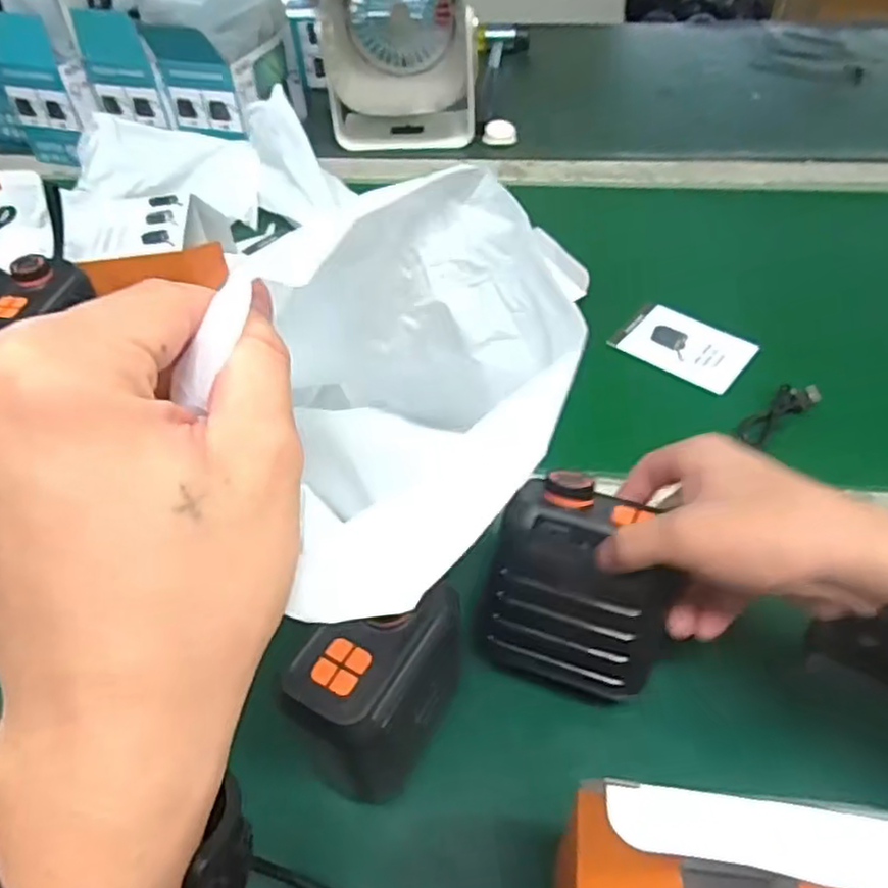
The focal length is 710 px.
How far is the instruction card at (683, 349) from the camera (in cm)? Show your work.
Edge pixels: (629, 322), (742, 372)
True span ≈ 10.1 cm
Apparent span = √((742 − 629)² + (372 − 322)²) = 124 px
Distance from the camera = focal length × true span ÷ apparent span = 710 × 10.1 ÷ 124 = 57.8 cm
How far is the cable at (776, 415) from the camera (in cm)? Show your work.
Edge pixels: (741, 440), (813, 384)
True span ≈ 6.6 cm
Apparent span = √((813 − 741)² + (440 − 384)²) = 91 px
Distance from the camera = focal length × true span ÷ apparent span = 710 × 6.6 ÷ 91 = 51.5 cm
